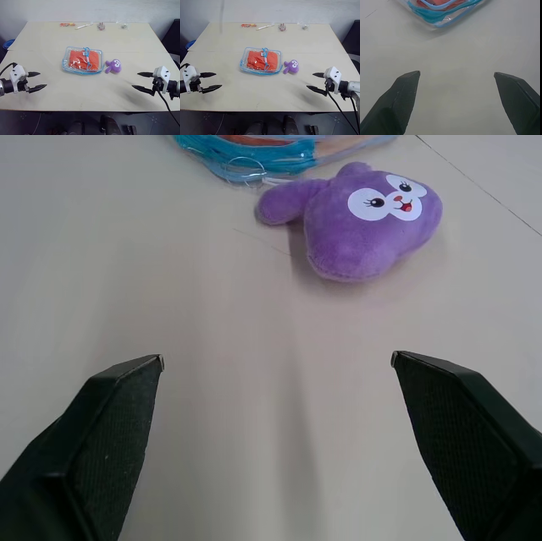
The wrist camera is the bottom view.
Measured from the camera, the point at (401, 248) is 21 cm away.
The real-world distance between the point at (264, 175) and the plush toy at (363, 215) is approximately 11 cm.
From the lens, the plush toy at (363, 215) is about 20 cm away.
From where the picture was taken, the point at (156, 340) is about 21 cm away.
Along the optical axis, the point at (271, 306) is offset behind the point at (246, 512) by 6 cm.
